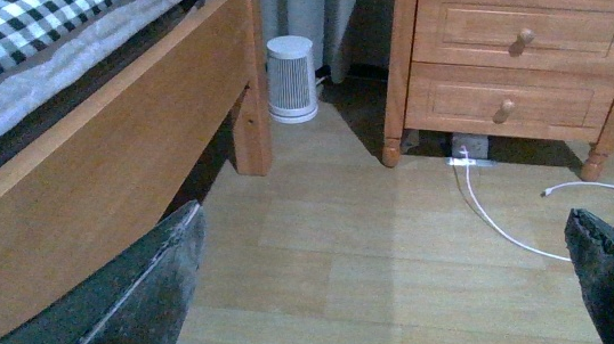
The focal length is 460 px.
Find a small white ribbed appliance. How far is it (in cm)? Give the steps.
Pixel: (292, 86)
Edges: (289, 35), (294, 123)
Size in pixels = sqrt((294 - 289)^2 + (123 - 35)^2) = 88 px
Physical size ≈ 20.4 cm
Distance from the camera = focal length * physical size / size in pixels = 460 * 20.4 / 88 = 106.6 cm
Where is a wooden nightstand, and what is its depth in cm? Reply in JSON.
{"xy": [531, 18], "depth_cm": 76.4}
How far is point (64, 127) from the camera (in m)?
0.332
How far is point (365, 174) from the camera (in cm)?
93.8
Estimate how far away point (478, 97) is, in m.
0.862
